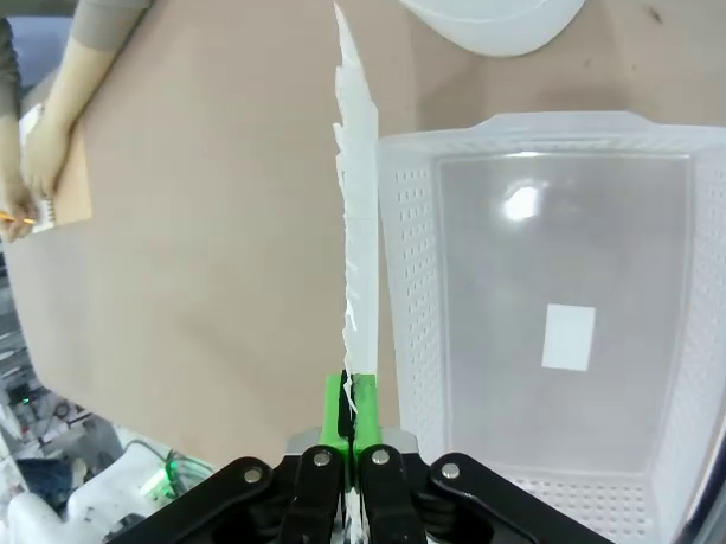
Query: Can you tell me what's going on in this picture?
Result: A gripper with green tips holds a torn white strip over a brown table, beside a translucent plastic basket, while a person's gloved hands work at the far left.
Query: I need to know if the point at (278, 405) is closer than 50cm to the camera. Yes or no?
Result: yes
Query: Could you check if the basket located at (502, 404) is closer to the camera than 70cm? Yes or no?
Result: yes
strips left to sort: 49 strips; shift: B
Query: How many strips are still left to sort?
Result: 49 strips
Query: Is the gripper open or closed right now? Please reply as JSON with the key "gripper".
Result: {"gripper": "closed"}
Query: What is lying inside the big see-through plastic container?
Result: A small white rectangle is in the container.
